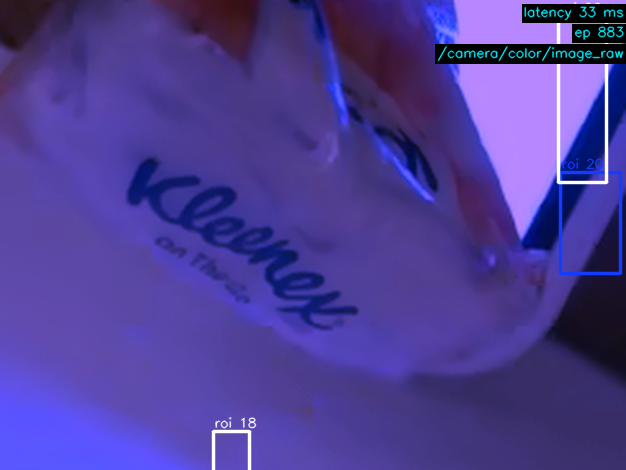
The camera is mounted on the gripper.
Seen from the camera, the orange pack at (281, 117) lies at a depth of 0.078 m.
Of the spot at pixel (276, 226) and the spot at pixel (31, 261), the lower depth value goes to the spot at pixel (276, 226).
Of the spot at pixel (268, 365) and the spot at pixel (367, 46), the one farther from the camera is the spot at pixel (268, 365).
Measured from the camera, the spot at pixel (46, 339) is 0.183 m away.
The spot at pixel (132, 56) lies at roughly 0.072 m from the camera.
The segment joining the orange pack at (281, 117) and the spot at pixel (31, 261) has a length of 0.140 m.
